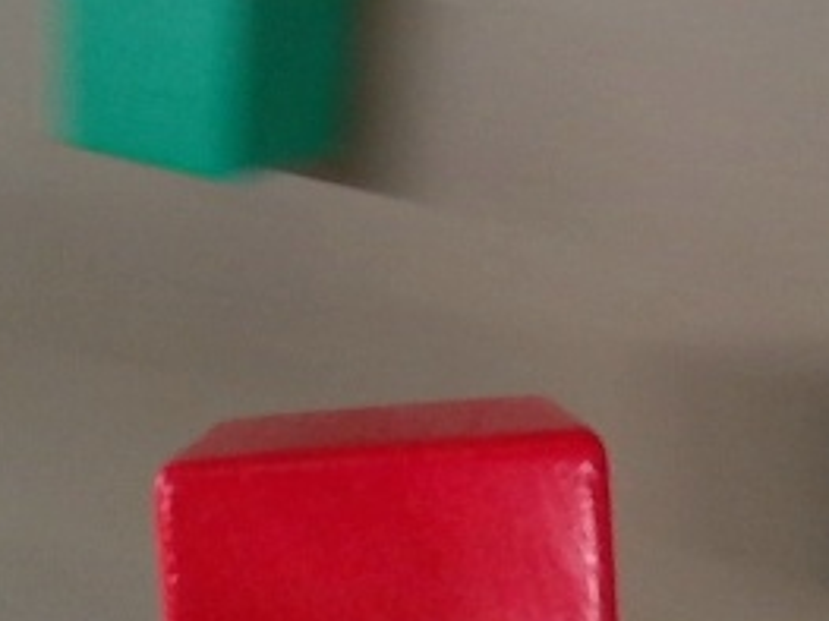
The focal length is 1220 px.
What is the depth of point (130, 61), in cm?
26.5
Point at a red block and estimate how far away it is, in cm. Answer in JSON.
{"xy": [389, 587], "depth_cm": 13.1}
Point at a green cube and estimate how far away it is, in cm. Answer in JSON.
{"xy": [200, 39], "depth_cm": 25.7}
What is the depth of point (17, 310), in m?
0.37
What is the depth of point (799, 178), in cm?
27.2
